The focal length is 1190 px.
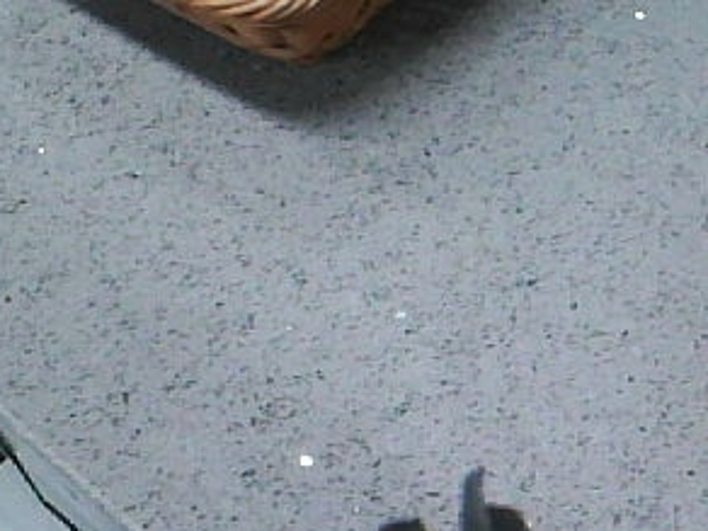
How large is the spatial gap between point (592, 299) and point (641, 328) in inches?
0.78

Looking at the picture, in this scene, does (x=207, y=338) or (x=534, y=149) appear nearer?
(x=207, y=338)

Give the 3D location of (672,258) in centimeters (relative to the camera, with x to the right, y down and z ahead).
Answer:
(11.1, -0.3, 40.9)

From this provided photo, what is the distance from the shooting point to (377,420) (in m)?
0.381

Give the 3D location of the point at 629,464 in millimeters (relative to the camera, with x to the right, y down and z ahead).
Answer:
(84, 61, 361)

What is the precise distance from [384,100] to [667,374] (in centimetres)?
16.5

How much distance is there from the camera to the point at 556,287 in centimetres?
40.7

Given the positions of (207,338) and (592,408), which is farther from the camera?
(207,338)

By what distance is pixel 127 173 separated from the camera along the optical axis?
0.466 metres

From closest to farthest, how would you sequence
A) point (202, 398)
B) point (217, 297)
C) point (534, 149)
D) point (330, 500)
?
point (330, 500)
point (202, 398)
point (217, 297)
point (534, 149)

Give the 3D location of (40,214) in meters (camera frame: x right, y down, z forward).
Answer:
(-0.117, -0.019, 0.457)

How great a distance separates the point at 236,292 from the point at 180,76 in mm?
119

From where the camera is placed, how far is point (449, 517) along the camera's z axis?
0.356 m

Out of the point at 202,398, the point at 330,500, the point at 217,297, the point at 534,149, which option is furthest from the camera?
the point at 534,149

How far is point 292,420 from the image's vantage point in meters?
0.385

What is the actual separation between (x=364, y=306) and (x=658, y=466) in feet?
0.373

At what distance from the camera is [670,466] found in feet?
1.176

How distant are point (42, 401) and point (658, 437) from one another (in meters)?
0.201

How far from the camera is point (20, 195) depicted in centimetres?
46.5

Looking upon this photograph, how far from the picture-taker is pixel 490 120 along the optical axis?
46.1cm

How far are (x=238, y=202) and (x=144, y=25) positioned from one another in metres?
0.117

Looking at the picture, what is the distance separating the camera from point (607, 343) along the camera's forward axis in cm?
39.0
